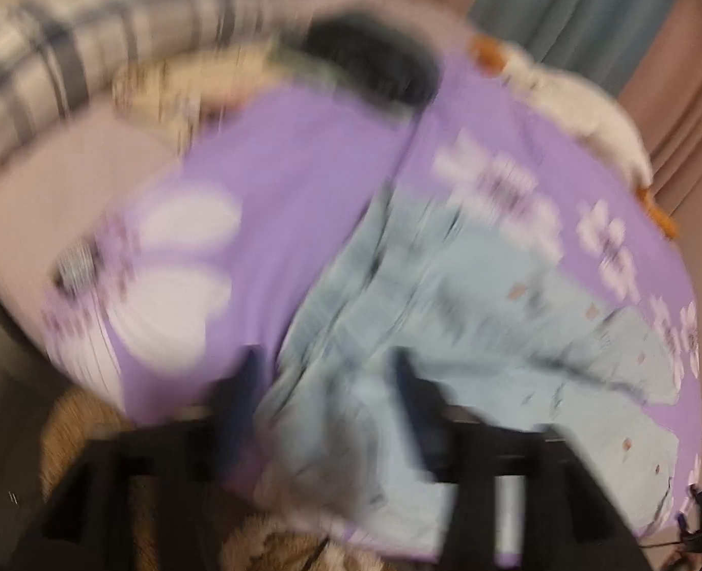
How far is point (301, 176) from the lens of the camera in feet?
0.92

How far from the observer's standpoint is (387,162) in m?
0.34

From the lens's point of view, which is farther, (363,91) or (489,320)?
(363,91)

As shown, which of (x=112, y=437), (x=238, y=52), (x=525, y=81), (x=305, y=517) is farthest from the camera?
(x=525, y=81)

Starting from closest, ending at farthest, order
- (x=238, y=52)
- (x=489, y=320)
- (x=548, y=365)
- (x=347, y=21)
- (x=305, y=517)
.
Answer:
1. (x=305, y=517)
2. (x=489, y=320)
3. (x=548, y=365)
4. (x=347, y=21)
5. (x=238, y=52)

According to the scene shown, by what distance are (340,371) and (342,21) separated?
0.45 metres

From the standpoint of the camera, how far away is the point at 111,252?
0.594ft

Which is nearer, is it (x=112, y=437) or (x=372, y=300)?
(x=112, y=437)

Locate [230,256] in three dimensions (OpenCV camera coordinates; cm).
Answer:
(-8.7, -2.1, 21.4)

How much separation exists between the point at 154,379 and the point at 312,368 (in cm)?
10.2

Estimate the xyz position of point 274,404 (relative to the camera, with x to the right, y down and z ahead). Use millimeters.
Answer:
(-46, 72, 176)

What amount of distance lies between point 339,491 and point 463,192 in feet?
1.15

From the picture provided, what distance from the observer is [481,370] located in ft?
0.72

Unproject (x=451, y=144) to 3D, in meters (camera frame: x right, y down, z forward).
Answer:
(0.158, -0.215, 0.430)

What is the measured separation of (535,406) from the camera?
227mm

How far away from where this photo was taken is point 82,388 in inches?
6.06

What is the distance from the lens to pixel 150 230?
199 millimetres

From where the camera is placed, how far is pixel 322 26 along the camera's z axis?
0.33 m

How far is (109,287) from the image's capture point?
0.17 meters

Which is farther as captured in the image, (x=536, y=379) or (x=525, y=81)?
(x=525, y=81)

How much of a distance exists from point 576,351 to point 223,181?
35.5 cm

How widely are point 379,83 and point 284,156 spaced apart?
199 mm

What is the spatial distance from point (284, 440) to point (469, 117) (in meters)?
0.59
